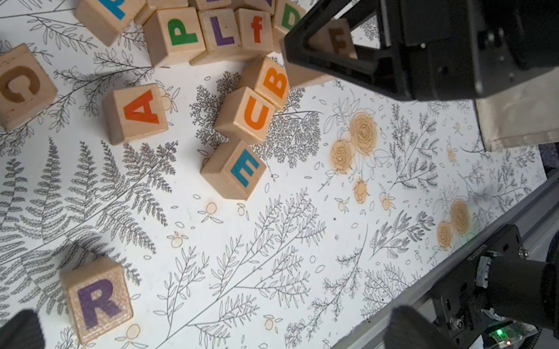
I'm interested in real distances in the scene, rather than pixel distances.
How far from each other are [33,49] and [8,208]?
8.9 cm

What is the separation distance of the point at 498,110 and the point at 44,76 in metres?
0.544

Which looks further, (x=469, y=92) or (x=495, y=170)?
(x=495, y=170)

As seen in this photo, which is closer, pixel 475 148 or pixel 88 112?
pixel 88 112

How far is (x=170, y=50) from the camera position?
0.213 meters

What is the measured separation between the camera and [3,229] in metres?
0.177

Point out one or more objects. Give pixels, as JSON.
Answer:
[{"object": "pale block", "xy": [335, 39]}]

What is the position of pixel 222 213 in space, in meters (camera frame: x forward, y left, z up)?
(0.269, 0.045, -0.026)

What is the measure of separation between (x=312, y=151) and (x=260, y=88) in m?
0.094

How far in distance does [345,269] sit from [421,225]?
126mm

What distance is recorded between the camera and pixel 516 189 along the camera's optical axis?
586mm

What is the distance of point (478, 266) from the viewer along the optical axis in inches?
18.85

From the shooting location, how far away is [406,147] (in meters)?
0.425

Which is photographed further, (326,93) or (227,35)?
(326,93)

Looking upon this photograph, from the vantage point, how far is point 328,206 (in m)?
0.343

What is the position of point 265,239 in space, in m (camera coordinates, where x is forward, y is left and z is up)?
(0.295, 0.014, -0.047)

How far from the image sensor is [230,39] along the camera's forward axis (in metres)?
0.242

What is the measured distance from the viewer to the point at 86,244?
206 millimetres
